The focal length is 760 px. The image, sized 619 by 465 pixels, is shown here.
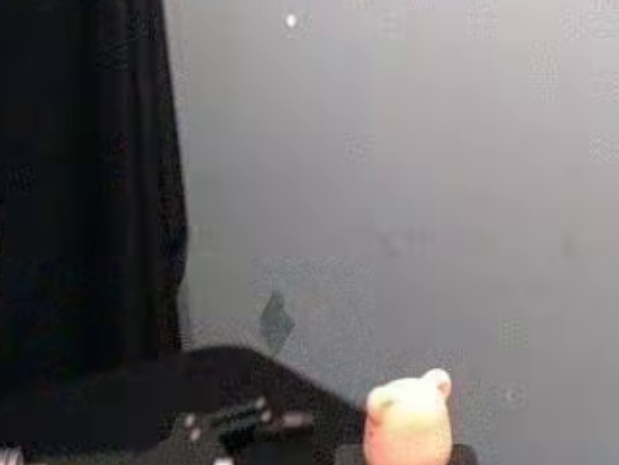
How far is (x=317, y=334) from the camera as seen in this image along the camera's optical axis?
2.641 feet

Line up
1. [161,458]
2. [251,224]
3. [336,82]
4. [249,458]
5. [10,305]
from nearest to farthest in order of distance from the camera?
[161,458] < [249,458] < [336,82] < [251,224] < [10,305]

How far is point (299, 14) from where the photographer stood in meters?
0.749

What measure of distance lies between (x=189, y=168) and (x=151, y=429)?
373mm

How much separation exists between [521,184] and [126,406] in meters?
0.455

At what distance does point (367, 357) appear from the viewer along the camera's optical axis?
0.741 meters

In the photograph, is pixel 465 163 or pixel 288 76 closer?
pixel 465 163

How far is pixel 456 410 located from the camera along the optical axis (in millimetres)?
647

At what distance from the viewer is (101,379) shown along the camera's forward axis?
2.753 feet

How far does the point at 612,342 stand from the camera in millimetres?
509

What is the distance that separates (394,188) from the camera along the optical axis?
26.42 inches

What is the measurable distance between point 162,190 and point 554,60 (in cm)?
60.1

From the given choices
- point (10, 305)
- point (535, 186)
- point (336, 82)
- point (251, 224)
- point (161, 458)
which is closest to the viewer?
point (161, 458)

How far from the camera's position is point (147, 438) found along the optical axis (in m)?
0.707

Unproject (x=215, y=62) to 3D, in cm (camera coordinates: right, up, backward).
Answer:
(-10.9, 19.8, -89.5)

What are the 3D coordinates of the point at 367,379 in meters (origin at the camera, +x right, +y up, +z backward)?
(0.058, -0.144, -0.745)

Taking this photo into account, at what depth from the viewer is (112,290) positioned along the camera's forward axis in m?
1.001

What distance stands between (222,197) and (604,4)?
54.7 cm

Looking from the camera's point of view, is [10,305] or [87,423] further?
[10,305]

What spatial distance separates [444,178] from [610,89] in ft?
0.552

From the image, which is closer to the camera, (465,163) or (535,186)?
(535,186)

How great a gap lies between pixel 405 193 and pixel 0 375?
591mm

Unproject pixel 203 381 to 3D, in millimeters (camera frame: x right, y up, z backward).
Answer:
(-112, -159, -827)
